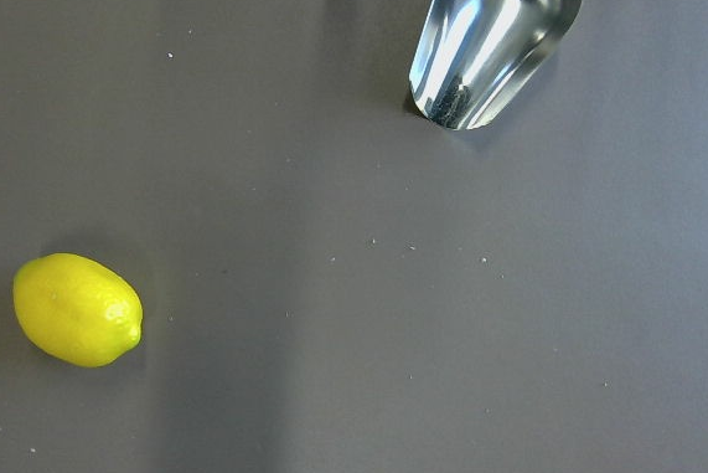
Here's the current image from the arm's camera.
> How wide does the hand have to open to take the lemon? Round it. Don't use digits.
nine centimetres
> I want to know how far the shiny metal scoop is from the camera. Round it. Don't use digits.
forty centimetres
